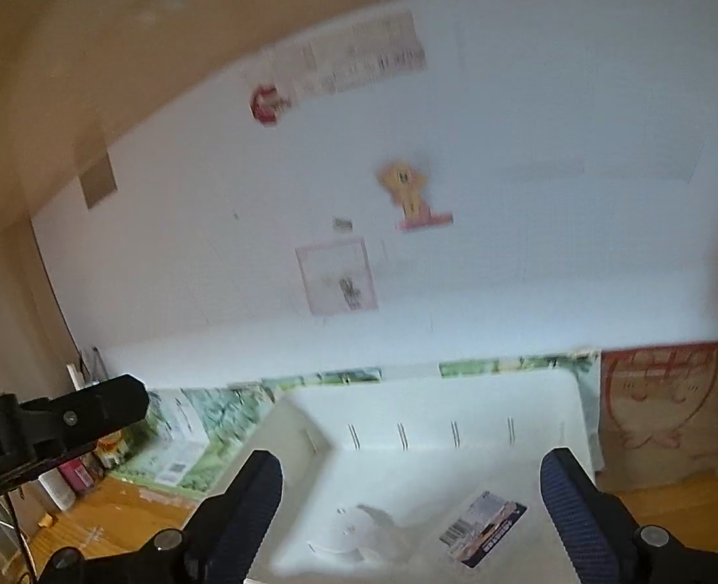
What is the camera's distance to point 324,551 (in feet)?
0.981

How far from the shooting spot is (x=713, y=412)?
0.941 ft

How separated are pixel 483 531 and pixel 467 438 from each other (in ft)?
0.459

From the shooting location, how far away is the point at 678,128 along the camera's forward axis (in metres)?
0.232

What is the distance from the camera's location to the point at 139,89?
1.247ft

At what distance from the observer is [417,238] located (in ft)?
1.129

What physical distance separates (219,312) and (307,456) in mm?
196

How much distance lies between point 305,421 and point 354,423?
2.35 inches

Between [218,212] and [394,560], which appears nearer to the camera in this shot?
[394,560]

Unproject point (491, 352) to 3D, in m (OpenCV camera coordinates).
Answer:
(0.122, 0.055, 0.356)

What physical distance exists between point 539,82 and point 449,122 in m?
0.081

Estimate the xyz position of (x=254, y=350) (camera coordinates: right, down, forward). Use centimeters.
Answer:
(-12.0, 6.4, 45.0)

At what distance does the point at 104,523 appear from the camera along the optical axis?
41.6 centimetres

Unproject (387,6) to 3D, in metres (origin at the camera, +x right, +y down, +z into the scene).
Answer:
(0.014, -0.242, 0.279)

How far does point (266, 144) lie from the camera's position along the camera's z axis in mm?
359

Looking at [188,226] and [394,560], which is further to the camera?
[188,226]

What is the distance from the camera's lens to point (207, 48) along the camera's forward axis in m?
0.339

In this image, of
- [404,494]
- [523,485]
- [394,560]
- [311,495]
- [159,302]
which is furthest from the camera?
[159,302]

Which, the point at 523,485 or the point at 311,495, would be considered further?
the point at 311,495

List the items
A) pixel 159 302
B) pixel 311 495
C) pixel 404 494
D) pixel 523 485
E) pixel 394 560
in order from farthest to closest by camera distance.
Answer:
pixel 159 302 > pixel 311 495 > pixel 404 494 > pixel 523 485 > pixel 394 560

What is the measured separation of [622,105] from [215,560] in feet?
1.179

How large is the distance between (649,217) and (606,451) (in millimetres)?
225

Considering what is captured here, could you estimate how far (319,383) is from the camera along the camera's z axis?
0.436 m
